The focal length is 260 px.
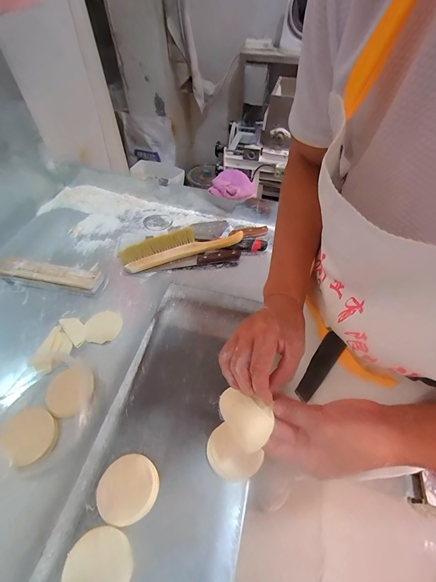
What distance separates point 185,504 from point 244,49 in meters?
2.08

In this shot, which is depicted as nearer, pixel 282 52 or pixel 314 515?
pixel 314 515

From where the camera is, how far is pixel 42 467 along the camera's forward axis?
0.44 metres

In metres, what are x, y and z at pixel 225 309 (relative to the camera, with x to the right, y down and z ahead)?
(0.018, 0.044, 0.632)

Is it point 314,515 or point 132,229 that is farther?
point 314,515

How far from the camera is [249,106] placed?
1789mm

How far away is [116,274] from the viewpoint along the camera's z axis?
2.412ft

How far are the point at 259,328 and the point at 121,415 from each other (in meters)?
0.34

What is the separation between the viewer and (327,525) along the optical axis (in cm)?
107.1

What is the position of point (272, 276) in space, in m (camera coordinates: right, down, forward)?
(0.086, -0.023, 0.411)

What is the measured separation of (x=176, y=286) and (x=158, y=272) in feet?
0.29

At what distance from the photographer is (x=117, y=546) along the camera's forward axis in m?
0.37

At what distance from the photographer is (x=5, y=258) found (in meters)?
0.72

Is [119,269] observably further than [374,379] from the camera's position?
Yes

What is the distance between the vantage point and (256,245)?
0.78 metres

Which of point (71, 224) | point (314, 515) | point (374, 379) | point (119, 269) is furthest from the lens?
point (314, 515)

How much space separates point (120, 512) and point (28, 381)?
0.31 m

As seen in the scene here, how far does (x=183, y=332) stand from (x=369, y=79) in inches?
20.28

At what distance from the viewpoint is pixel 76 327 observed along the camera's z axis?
0.61 metres

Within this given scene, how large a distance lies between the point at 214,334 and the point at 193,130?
93.51 inches

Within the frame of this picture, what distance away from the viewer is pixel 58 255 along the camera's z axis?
0.75 m

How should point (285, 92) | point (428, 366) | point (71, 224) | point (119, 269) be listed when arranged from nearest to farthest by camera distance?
point (428, 366), point (119, 269), point (71, 224), point (285, 92)

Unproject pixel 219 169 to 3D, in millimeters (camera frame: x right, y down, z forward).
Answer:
(8, -768, 1663)
